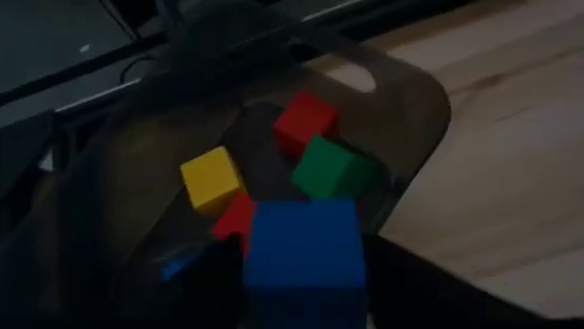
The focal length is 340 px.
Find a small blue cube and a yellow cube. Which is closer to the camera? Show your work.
Small blue cube: pixel (304, 262), depth ≈ 8.6 cm
Yellow cube: pixel (212, 181), depth ≈ 19.5 cm
Comparison: 8.6 < 19.5
Closer: small blue cube
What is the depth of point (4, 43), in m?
1.684
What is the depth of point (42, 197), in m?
0.241
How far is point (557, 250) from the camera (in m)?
0.186
